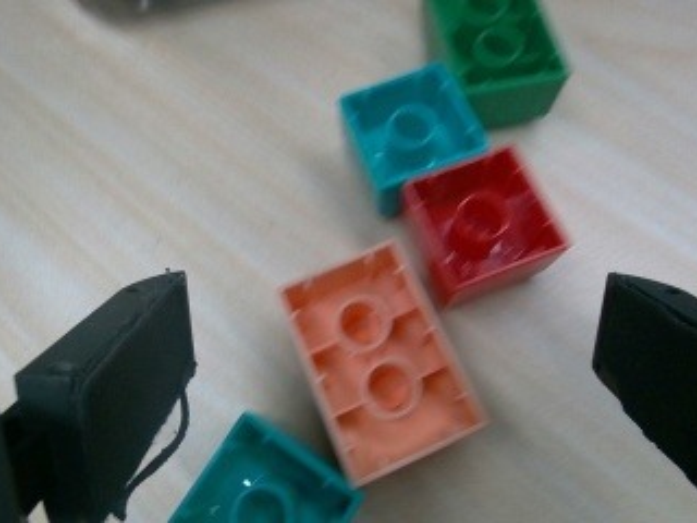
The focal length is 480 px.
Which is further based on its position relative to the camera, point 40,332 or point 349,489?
point 40,332

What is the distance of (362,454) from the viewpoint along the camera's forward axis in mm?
104

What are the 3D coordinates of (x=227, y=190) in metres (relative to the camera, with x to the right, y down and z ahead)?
(-0.039, -0.023, 0.151)

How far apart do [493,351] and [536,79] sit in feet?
0.251

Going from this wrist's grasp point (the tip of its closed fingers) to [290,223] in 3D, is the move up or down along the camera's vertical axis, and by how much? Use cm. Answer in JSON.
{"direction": "up", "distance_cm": 1.8}

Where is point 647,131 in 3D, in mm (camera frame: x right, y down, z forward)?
(96, -42, 151)

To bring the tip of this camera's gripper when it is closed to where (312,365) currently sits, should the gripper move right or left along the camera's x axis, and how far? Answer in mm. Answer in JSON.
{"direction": "left", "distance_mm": 18}

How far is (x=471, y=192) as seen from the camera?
0.131 m

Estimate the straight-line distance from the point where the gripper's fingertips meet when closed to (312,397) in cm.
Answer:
4.0

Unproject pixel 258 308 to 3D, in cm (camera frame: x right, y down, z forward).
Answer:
(-2.6, 1.4, 13.8)

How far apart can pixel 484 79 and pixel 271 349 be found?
10.0 cm

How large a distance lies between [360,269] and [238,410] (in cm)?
5.2

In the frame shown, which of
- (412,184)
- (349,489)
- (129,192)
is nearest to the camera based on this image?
(349,489)

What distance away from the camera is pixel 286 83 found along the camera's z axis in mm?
164

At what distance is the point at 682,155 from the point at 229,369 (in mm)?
153

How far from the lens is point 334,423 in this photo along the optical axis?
0.105 m

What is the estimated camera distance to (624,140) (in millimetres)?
150

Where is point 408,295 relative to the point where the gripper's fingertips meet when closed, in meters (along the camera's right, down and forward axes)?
(0.006, 0.002, 0.004)

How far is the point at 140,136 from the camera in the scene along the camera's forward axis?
16.0cm

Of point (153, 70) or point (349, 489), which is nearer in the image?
point (349, 489)

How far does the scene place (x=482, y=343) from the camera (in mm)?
131

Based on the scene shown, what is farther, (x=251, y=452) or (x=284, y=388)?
(x=284, y=388)

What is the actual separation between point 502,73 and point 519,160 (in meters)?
0.031

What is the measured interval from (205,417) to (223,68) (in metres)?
0.118

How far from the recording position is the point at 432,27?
146 millimetres

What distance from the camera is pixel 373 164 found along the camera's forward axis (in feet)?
0.413

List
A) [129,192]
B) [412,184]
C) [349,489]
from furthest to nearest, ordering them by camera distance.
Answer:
[129,192]
[412,184]
[349,489]
